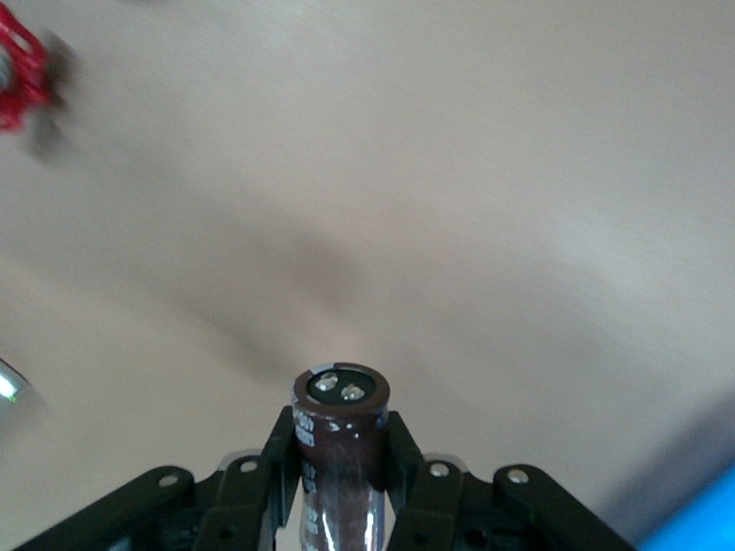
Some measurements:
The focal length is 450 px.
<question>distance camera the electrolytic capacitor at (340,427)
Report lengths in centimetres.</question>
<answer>Around 12.8 cm.</answer>
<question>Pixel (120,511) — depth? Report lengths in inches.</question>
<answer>Around 3.9 in.</answer>
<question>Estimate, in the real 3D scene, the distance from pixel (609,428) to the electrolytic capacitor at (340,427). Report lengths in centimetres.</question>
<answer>Around 17.3 cm.</answer>
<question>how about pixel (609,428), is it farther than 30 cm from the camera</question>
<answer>No.</answer>
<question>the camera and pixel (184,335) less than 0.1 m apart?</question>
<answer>No.</answer>
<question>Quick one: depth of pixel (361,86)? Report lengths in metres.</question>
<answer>Around 0.185 m.</answer>
